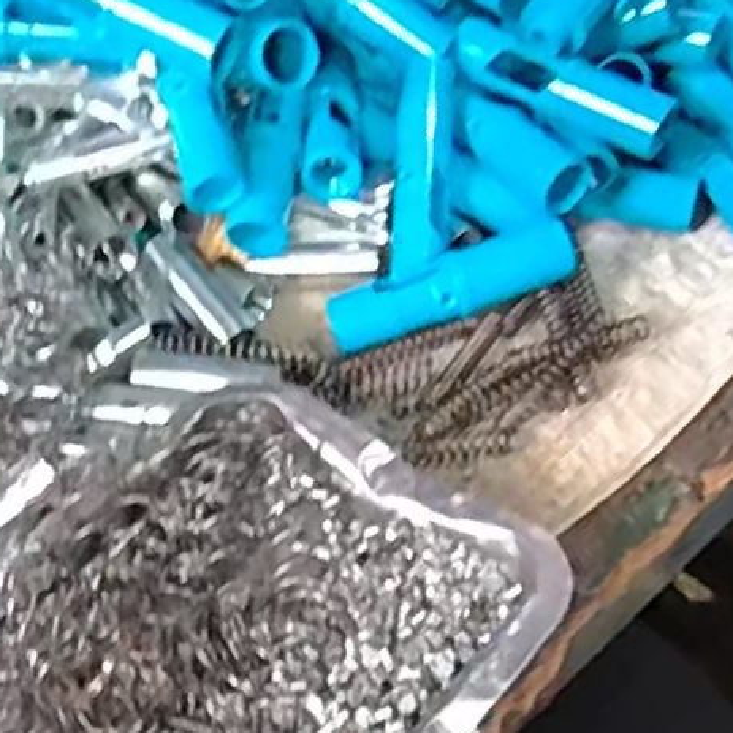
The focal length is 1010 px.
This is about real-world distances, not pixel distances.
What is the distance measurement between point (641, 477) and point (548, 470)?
0.040 m

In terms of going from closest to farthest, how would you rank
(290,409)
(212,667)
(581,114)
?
(212,667)
(290,409)
(581,114)

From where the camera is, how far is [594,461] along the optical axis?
453 millimetres

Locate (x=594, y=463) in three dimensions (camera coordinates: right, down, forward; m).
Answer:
(0.101, 0.044, 0.452)

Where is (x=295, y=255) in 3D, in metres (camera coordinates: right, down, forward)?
(-0.038, -0.056, 0.537)

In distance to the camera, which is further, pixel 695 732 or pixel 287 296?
pixel 287 296

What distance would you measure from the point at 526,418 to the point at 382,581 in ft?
0.389

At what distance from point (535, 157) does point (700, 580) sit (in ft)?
1.756

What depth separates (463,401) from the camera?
0.463 metres

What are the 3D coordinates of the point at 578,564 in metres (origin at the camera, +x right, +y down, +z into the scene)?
(0.087, 0.082, 0.412)

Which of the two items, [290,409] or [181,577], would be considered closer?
[181,577]

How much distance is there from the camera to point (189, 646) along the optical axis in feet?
1.219

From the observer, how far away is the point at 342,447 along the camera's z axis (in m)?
0.425

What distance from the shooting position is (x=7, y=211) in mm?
471

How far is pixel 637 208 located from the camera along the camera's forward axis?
57.2 centimetres

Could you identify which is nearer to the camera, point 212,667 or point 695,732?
point 212,667

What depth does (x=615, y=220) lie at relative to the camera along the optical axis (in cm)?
57.7

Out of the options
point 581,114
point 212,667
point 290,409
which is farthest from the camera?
point 581,114

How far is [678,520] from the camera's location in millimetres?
434

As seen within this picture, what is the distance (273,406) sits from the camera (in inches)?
17.14

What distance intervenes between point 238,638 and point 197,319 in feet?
0.598

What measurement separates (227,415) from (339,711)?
13.7 cm

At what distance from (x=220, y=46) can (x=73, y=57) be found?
9.0 centimetres
